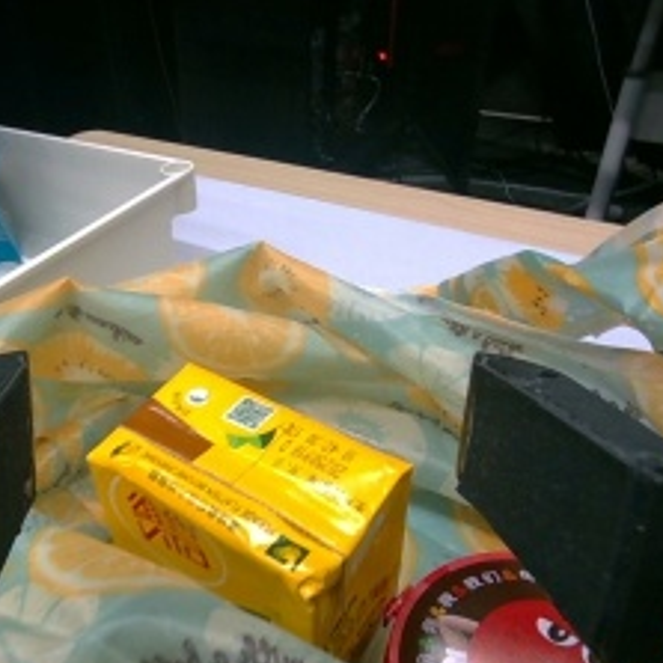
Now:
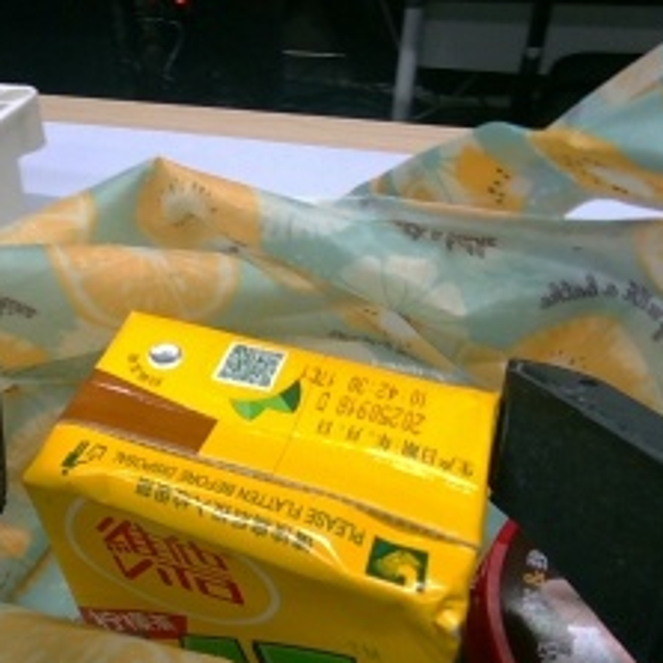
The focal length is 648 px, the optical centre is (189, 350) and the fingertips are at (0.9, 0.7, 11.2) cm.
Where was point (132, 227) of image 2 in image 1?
[234, 292]
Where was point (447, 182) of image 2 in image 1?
[503, 291]
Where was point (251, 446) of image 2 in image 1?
[227, 464]
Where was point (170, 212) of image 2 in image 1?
[264, 285]
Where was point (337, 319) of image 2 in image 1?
[402, 393]
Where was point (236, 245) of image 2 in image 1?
[315, 317]
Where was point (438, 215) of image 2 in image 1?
[477, 319]
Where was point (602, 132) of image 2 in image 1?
[589, 273]
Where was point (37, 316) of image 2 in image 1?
[142, 345]
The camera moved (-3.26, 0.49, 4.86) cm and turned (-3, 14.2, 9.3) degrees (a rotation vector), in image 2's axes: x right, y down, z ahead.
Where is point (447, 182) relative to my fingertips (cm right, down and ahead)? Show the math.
In image 1: (503, 291)
Lens distortion: small
With the camera's turn undone = (503, 291) rotated by (3, -14.2, -9.3) degrees = (310, 229)
Parallax in x = 310 - 447 = -137 px
Pixels from centre = 310 - 189 = 121 px
Depth = (focal length * move right - pixels from centre * move ahead) / parallax = (648 * (-3.26) - 121 * 4.86) / (-137) = (-2112.48 - 588.06) / (-137) = -2700.54 / (-137) = 19.7 cm
Right of the camera = (x - centre x) * depth / focal length = (447 - 189) * 19.7 / 648 = 7.8 cm
Down from the camera = (y - centre y) * depth / focal length = (182 - 350) * 19.7 / 648 = -5.1 cm
Offset = (right, down, depth) - fingertips = (7.8, -5.1, 19.7) - (0.9, 0.7, 11.2) = (6.9, -5.8, 8.5) cm
Would the fingertips close on that exact spot? no
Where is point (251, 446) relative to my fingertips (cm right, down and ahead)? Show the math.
In image 1: (227, 464)
Lens distortion: small
With the camera's turn undone = (227, 464) rotated by (3, -14.2, -9.3) degrees = (81, 436)
Parallax in x = 81 - 251 = -170 px
Pixels from centre = 81 - 189 = -108 px
Depth = (focal length * move right - pixels from centre * move ahead) / parallax = (648 * (-3.26) - (-108) * 4.86) / (-170) = (-2112.48 - (-524.88)) / (-170) = -1587.6 / (-170) = 9.3 cm
Right of the camera = (x - centre x) * depth / focal length = (251 - 189) * 9.3 / 648 = 0.9 cm
Down from the camera = (y - centre y) * depth / focal length = (446 - 350) * 9.3 / 648 = 1.4 cm
Offset = (right, down, depth) - fingertips = (0.9, 1.4, 9.3) - (0.9, 0.7, 11.2) = (0.0, 0.7, -1.9) cm
Would the fingertips close on that exact spot? yes
